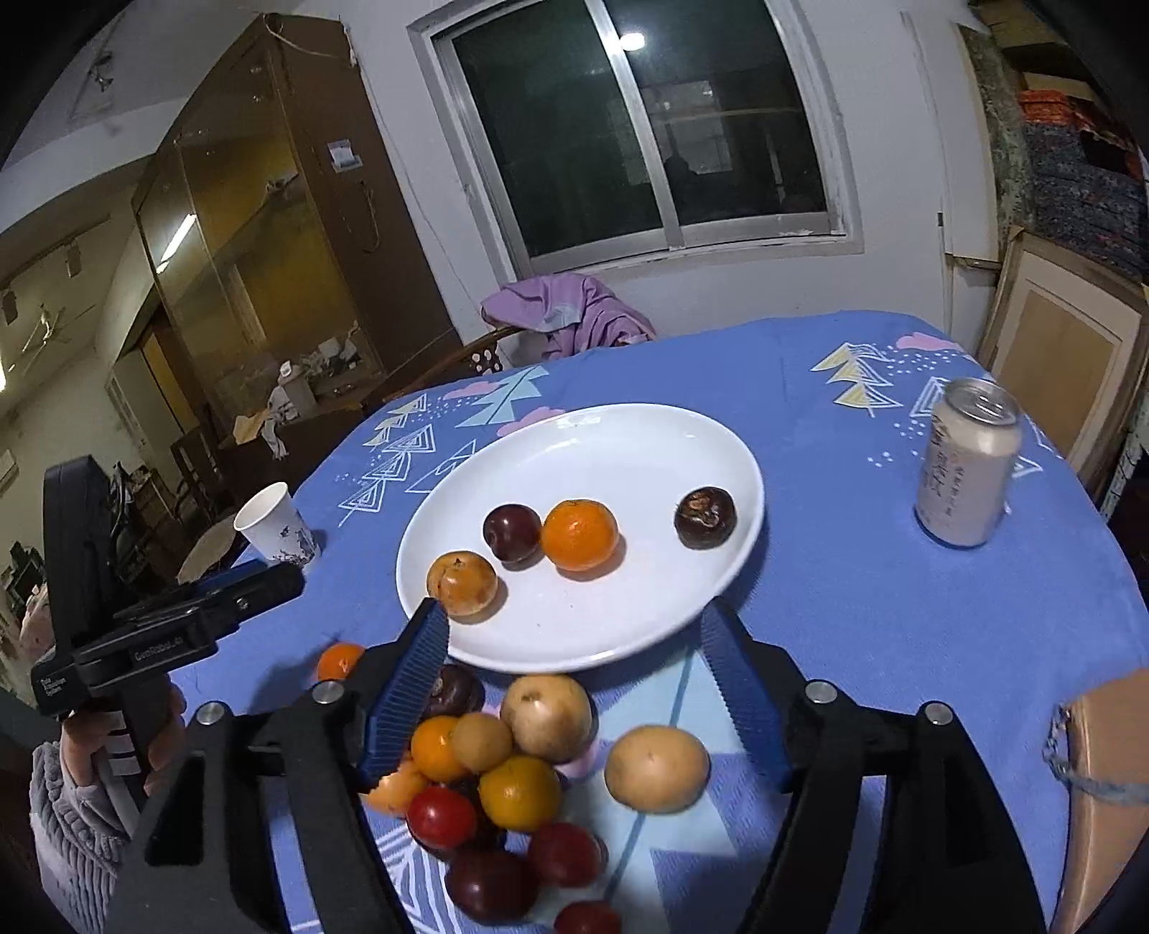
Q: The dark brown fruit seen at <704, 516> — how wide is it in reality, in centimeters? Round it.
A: Looks like 4 cm.
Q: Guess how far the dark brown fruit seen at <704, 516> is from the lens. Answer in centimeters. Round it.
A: Its depth is about 26 cm.
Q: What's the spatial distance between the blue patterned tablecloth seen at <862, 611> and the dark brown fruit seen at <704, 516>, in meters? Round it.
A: Around 0.11 m.
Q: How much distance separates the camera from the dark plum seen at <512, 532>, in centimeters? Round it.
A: That's 29 cm.
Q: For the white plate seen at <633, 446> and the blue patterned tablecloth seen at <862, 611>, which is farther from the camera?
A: The white plate sits farther back.
